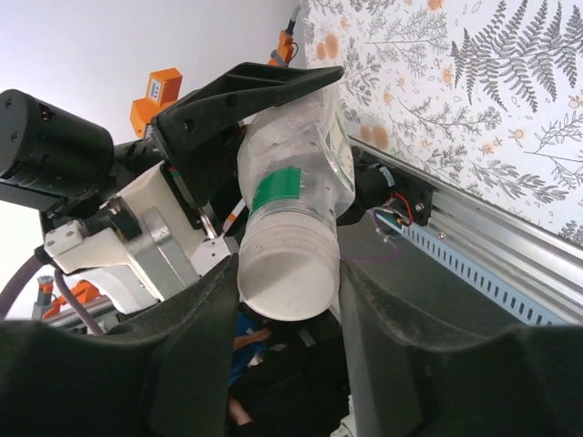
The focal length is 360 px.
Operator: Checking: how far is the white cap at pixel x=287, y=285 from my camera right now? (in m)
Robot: 0.133 m.
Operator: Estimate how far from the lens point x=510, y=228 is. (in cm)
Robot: 40.5 cm.
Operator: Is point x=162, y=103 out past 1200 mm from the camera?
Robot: No.
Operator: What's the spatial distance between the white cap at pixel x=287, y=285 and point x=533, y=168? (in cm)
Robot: 33.5 cm.
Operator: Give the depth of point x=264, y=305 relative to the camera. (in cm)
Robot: 13.8 cm.
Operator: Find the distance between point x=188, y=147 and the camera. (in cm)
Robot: 20.6 cm.
